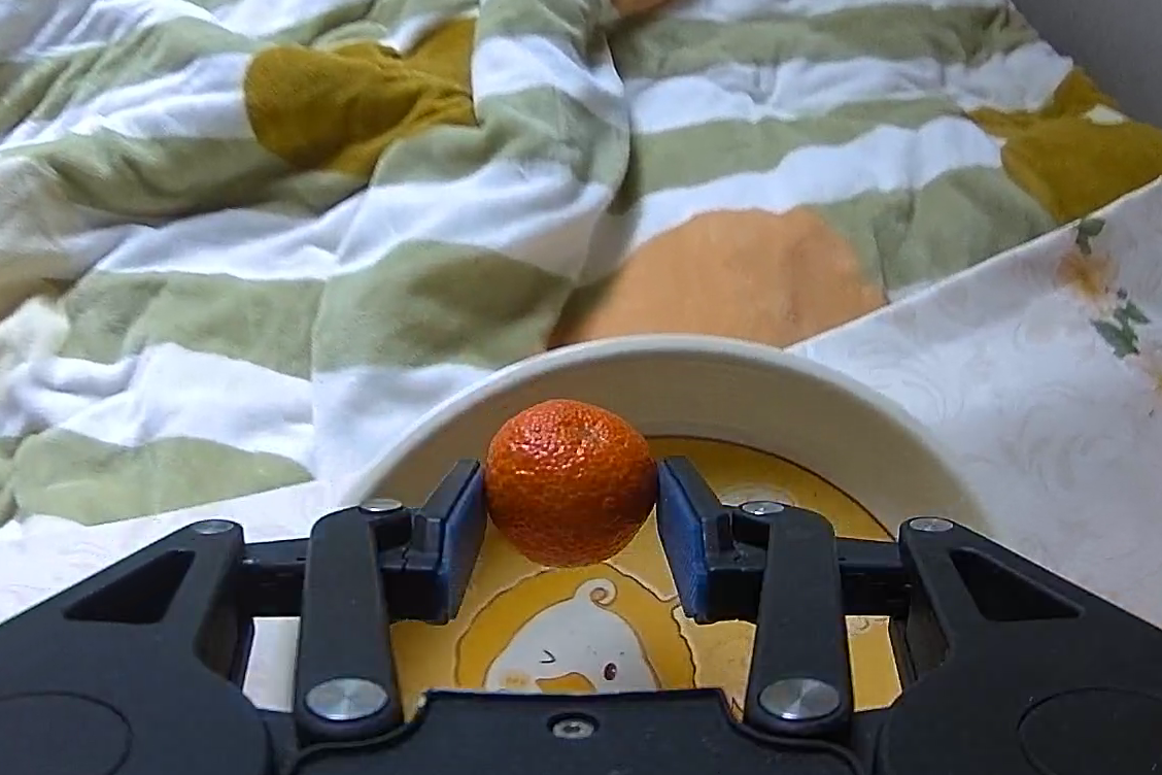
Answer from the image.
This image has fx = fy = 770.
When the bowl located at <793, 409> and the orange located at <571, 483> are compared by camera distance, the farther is the bowl.
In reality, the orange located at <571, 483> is 3 cm wide.
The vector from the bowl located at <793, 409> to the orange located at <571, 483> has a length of 10 cm.
